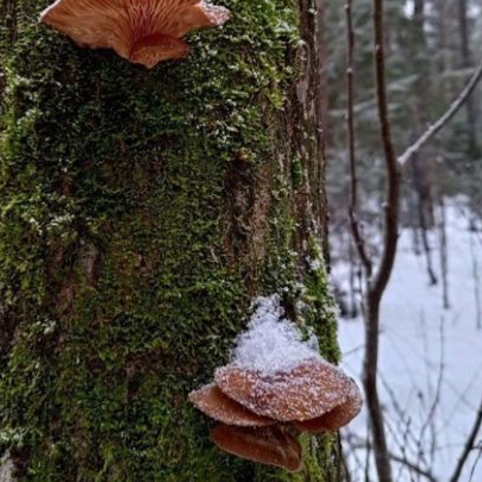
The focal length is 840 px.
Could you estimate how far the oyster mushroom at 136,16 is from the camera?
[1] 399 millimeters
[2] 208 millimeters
[1]
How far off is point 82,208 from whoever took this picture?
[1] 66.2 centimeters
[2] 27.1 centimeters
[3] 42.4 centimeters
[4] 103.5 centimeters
[3]
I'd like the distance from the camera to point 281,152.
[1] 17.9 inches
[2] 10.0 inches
[1]
